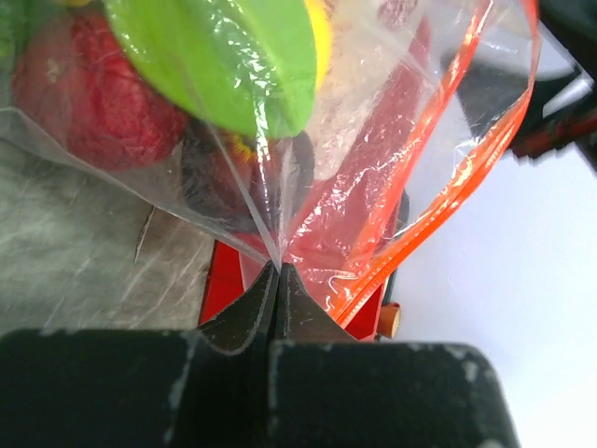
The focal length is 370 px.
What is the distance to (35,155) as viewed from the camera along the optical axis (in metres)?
0.173

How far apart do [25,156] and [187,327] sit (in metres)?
0.165

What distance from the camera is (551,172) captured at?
0.727 m

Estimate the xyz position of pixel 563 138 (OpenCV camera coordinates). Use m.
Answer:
(0.166, -0.055, 0.225)

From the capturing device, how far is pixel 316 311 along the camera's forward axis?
9.3cm

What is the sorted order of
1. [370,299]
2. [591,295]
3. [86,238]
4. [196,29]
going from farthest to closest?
[591,295], [370,299], [86,238], [196,29]

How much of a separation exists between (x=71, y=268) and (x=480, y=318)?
0.728m

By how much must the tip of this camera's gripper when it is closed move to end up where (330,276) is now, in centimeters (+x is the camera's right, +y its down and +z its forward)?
(2.0, 0.3, 0.3)

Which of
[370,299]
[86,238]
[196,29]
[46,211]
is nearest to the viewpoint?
[196,29]

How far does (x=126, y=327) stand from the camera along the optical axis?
23.6 cm

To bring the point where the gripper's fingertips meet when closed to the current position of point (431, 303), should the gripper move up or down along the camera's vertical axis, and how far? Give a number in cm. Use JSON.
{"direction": "down", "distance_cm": 14.4}

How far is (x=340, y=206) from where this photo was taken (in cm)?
15.4

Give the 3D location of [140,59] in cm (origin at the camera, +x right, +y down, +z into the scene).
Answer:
(-5.4, -5.8, 12.5)

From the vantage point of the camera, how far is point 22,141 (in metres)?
0.164

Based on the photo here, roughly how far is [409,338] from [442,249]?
0.200m

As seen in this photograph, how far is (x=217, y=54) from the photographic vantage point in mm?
122

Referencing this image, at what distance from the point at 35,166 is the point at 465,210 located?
30.54 inches

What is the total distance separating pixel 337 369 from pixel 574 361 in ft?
2.659

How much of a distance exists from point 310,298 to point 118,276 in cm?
16.8

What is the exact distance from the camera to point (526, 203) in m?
0.732

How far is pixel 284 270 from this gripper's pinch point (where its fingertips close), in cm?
1.8

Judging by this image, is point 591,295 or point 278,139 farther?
point 591,295

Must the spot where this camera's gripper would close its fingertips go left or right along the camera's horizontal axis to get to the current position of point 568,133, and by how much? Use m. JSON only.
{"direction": "right", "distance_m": 0.173}

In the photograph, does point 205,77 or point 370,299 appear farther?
point 370,299

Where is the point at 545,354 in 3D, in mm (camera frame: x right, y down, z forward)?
(452, 233, 658)

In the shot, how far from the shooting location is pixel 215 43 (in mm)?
121

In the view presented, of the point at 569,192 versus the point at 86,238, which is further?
the point at 569,192
